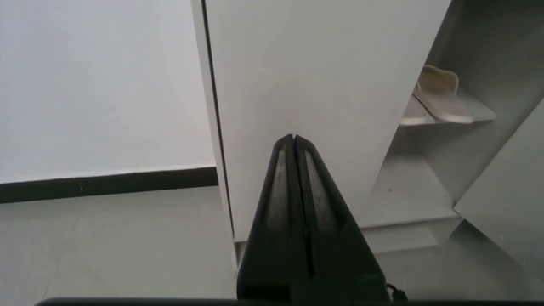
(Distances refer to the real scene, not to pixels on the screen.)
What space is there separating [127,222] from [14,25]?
48.1 centimetres

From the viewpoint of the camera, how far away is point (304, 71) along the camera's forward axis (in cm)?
31.0

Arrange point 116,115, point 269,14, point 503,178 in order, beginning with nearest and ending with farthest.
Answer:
point 269,14
point 503,178
point 116,115

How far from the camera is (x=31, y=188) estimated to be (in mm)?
751

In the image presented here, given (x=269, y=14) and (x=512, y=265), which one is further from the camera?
(x=512, y=265)

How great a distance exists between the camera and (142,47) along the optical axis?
55.4cm

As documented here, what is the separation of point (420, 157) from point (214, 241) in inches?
22.79

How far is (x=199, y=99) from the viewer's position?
25.32 inches

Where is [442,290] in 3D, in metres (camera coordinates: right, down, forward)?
(0.395, 0.314, 0.649)

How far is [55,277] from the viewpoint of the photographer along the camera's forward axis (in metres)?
0.641

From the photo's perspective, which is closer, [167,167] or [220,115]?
[220,115]

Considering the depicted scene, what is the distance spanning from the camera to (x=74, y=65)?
0.559 m

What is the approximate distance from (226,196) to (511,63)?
54.3 centimetres

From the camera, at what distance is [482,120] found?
556 millimetres

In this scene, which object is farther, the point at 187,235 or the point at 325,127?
the point at 187,235

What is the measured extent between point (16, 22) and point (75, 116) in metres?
0.202

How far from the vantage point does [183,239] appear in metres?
0.712

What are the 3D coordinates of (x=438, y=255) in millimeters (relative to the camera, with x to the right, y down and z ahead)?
(419, 253, 706)

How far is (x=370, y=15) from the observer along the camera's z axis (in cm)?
28.0

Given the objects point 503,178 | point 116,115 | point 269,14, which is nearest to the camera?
point 269,14

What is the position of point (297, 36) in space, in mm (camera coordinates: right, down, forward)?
(25, -119, 282)

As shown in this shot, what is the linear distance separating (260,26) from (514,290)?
822 mm

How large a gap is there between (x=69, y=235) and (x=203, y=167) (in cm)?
37.8
